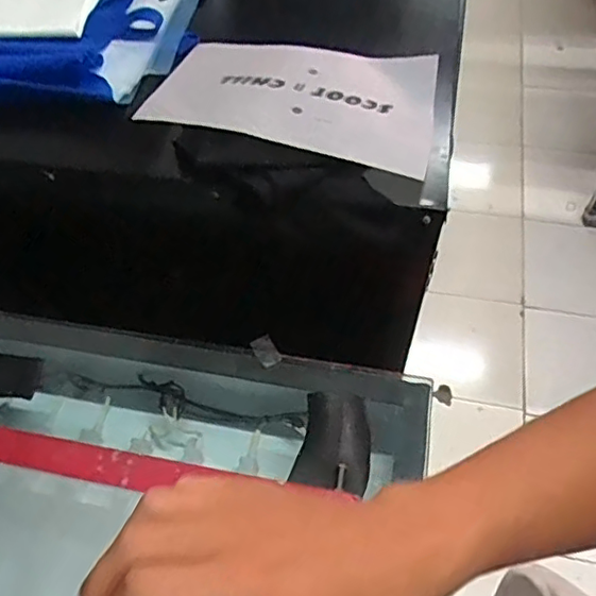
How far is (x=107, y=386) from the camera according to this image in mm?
843

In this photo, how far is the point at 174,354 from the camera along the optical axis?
0.75 meters

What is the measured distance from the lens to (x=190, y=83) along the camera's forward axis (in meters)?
0.69

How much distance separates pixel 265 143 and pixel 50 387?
1.518 feet

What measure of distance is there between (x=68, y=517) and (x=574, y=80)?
1.80m

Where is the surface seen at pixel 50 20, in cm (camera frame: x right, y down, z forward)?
(-30.7, -34.4, 76.2)

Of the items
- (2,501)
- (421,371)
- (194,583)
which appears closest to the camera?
(194,583)

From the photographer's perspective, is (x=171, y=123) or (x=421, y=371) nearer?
(x=171, y=123)

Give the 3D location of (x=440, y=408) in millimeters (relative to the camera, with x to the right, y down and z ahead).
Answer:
(319, 248, 1453)

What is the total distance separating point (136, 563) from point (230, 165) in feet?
1.43

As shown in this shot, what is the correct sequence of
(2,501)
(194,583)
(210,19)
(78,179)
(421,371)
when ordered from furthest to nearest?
(421,371) > (210,19) > (2,501) > (78,179) > (194,583)

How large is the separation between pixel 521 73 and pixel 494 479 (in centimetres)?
195.4

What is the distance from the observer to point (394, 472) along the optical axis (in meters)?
0.79

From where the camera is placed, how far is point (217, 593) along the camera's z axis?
0.25 meters

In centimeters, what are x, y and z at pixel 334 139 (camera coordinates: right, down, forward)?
(3.6, -15.9, 63.5)

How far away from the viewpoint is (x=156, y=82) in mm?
741

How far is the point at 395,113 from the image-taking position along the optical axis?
0.69 m

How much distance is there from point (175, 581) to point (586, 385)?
1.50 metres

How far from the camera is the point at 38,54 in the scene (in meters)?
0.74

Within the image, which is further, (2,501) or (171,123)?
(2,501)

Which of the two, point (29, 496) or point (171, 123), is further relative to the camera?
point (29, 496)

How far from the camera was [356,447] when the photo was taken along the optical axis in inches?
25.98

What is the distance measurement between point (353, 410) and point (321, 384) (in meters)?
0.07
